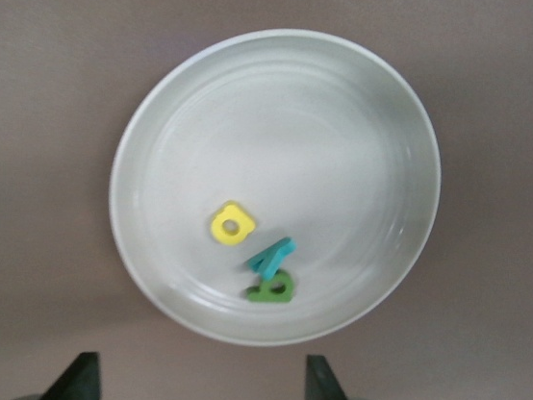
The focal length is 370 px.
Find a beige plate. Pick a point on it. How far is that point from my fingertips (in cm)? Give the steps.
Where the fingertips would meet: at (205, 364), depth ≈ 16.4 cm
Beige plate: at (372, 122), depth ≈ 21.9 cm
Forward = object depth - fingertip depth = 21.9 - 16.4 = 5.5 cm
Right of the fingertips ≈ 9.5 cm
Down from the fingertips ≈ -12.3 cm
Total distance = sqrt(forward^2 + right^2 + down^2) = sqrt(5.5^2 + 9.5^2 + (-12.3)^2) = 16.5 cm
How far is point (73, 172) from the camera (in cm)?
23.2
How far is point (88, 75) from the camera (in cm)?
21.1
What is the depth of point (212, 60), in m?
0.193
